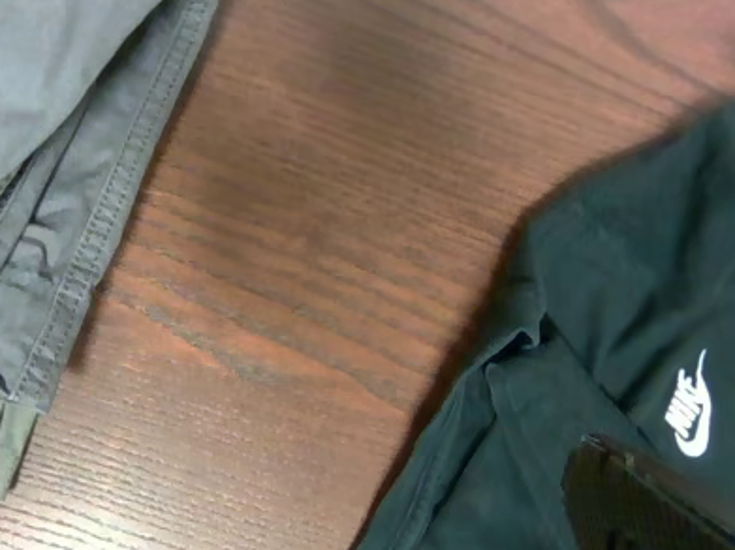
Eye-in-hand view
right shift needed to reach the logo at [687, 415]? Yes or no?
yes

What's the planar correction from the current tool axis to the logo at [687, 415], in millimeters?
Move 193 mm right and 123 mm down.

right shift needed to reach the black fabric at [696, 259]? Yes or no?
yes

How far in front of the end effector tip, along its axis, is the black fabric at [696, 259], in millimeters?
195 mm forward.

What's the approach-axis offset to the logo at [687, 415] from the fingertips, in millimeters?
155 mm along the approach axis.

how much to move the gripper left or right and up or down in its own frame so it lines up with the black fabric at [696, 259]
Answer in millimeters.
You'd move 203 mm right and 61 mm down.

